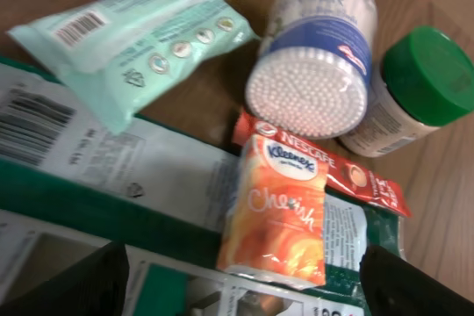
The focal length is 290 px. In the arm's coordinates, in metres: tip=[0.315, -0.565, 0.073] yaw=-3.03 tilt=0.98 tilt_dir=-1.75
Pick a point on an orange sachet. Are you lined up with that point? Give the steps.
Orange sachet: pixel (272, 249)
Where the gripper would land, going straight down: (199, 272)
Gap right in the picture: about 0.027 m
Gap up in the picture: about 0.009 m
Picture right, in the arm's axes = (cos(yaw), sin(yaw)) = (cos(-3.03), sin(-3.03)) = (-0.994, -0.111)
Picture up, in the arm's axes = (-sin(yaw), cos(yaw)) = (0.111, -0.994)
Move = gap right * picture right + gap up * picture up = 0.027 * (-0.994, -0.111) + 0.009 * (0.111, -0.994) = (-0.026, -0.012) m
Target = tip + move = (0.315, -0.565) + (-0.026, -0.012) = (0.289, -0.577) m
Distance to move = sqrt((-0.026)^2 + (-0.012)^2) = 0.029 m
Lined up (within 0.02 m)? 0.029 >= 0.02, so no
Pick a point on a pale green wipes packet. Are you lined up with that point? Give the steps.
Pale green wipes packet: pixel (121, 47)
Where the gripper would land, going straight down: (199, 272)
Gap right in the picture: about -0.060 m
Gap up in the picture: about 0.114 m
Picture right, in the arm's axes = (cos(yaw), sin(yaw)) = (cos(-3.03), sin(-3.03)) = (-0.994, -0.111)
Picture up, in the arm's axes = (-sin(yaw), cos(yaw)) = (0.111, -0.994)
Move = gap right * picture right + gap up * picture up = -0.060 * (-0.994, -0.111) + 0.114 * (0.111, -0.994) = (0.072, -0.107) m
Target = tip + move = (0.315, -0.565) + (0.072, -0.107) = (0.387, -0.672) m
Distance to move = sqrt(0.072^2 + (-0.107)^2) = 0.129 m
Lined up (within 0.02 m)? 0.129 >= 0.02, so no
